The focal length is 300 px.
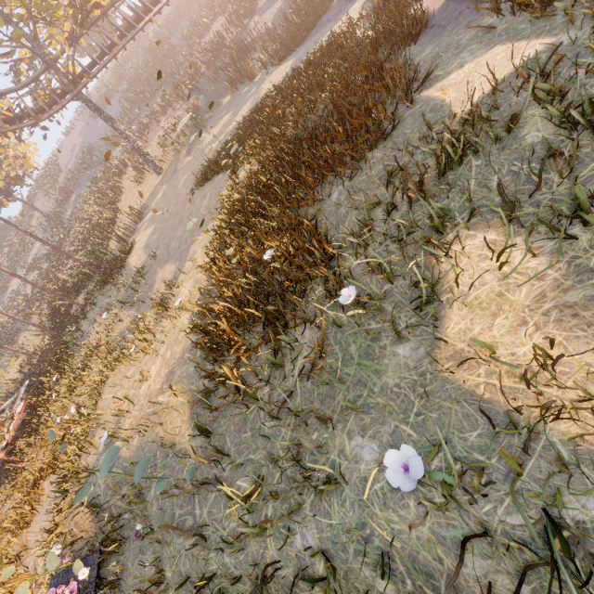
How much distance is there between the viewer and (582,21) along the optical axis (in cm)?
320

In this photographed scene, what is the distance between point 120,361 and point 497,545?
8.70 metres

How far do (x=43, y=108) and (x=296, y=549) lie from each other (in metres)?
27.7

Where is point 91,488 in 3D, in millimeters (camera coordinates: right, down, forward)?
(-1808, 1685, 2611)

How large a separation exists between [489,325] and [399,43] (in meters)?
7.24

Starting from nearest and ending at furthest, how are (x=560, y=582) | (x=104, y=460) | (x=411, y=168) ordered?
(x=560, y=582) < (x=104, y=460) < (x=411, y=168)

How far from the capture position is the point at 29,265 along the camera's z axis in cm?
4241

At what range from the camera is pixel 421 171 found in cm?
379

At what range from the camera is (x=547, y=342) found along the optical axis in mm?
2012

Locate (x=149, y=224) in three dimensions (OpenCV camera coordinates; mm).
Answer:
(-8273, -4097, 16703)

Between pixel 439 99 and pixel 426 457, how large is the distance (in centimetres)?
483

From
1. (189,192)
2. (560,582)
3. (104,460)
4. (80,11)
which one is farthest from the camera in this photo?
(80,11)

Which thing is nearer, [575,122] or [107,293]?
[575,122]

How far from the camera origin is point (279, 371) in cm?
356

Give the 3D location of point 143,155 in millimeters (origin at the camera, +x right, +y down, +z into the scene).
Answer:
(-11338, -10447, 21922)

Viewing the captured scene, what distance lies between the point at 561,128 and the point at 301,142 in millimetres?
4879

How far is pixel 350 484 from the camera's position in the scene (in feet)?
7.64

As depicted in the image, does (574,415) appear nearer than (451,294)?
Yes

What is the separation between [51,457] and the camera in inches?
354

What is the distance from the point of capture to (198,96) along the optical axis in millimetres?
24250

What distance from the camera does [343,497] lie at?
2314mm

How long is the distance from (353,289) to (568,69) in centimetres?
325
